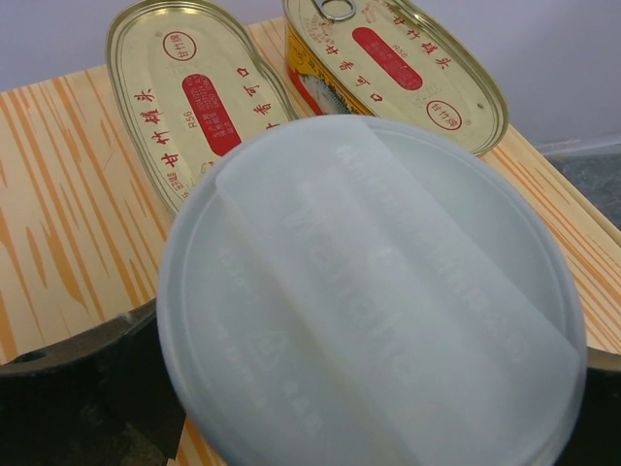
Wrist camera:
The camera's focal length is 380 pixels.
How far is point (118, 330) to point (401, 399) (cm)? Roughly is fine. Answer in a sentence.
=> A straight line from point (118, 330) to point (401, 399) would be 7cm long.
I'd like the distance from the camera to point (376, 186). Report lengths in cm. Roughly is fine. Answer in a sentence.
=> The depth at point (376, 186) is 8cm.
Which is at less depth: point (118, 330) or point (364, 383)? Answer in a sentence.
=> The nearer to the camera, of point (118, 330) and point (364, 383), is point (364, 383).
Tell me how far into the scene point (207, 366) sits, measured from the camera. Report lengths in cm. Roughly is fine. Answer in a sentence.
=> The estimated depth of point (207, 366) from the camera is 7cm.
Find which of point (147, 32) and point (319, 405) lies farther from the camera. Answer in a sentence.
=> Of the pair point (147, 32) and point (319, 405), the one farther out is point (147, 32).
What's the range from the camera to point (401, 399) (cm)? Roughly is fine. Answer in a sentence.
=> The estimated depth of point (401, 399) from the camera is 6cm.
